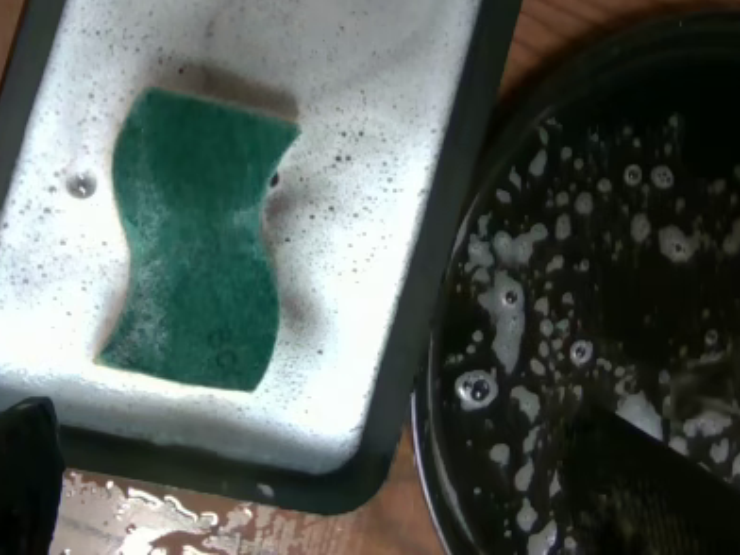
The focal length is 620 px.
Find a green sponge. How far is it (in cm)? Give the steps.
Position in the image: (201, 150)
Endpoints: (181, 382), (209, 102)
Size in the image = √((209 − 181)² + (382 − 102)²) = 281 px
True size ≈ 11.6 cm
Depth = focal length × true size / size in the image = 620 × 11.6 / 281 = 25.6 cm
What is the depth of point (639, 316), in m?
0.321
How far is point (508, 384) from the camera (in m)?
0.307
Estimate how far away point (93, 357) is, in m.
0.258
